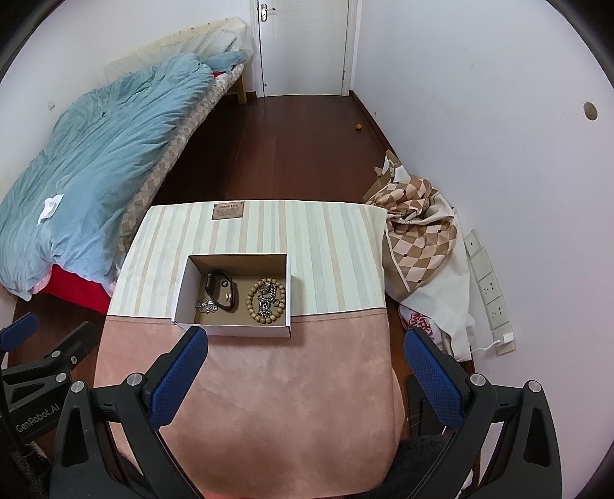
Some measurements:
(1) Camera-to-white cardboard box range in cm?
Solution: about 40.9 centimeters
